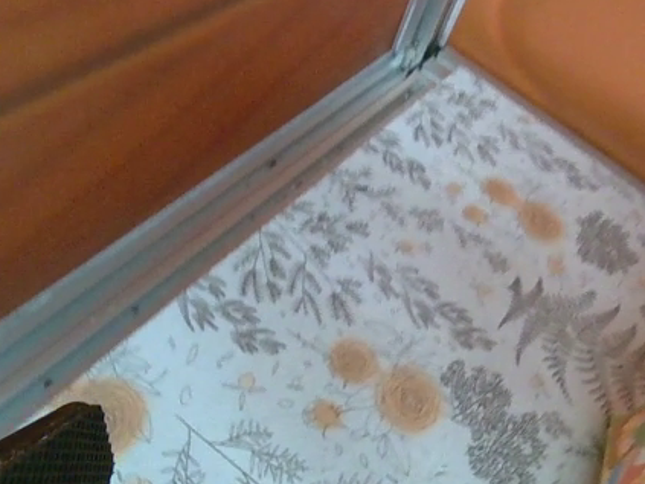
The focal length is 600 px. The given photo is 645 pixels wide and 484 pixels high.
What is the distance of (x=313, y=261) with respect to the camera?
40.3 cm

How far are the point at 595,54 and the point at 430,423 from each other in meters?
0.37

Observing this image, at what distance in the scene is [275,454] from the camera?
33.0 cm

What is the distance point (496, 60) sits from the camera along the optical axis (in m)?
0.58

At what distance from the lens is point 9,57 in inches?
9.95

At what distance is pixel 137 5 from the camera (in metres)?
0.29

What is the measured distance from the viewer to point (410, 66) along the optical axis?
22.59 inches

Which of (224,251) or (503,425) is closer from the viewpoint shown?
(503,425)

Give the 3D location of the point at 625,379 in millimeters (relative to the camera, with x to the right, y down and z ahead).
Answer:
(212, 96, 400)

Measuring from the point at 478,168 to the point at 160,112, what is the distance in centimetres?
25.8

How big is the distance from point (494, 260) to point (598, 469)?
156mm

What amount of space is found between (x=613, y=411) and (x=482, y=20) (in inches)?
14.96

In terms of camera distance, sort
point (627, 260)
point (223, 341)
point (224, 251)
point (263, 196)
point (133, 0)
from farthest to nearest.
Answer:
point (627, 260) → point (263, 196) → point (224, 251) → point (223, 341) → point (133, 0)

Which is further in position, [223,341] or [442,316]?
[442,316]

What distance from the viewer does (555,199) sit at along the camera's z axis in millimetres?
485

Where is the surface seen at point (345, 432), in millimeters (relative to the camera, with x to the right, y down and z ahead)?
(14, 109, 343)

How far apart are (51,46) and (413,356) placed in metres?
0.26

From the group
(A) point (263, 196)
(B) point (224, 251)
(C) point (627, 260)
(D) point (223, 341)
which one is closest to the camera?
(D) point (223, 341)

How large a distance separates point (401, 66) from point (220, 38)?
256mm

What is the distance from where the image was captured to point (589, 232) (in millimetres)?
472

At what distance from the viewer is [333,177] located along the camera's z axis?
1.471ft

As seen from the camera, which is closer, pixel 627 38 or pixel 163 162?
pixel 163 162

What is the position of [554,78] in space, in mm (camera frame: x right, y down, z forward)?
(224, -158, 552)
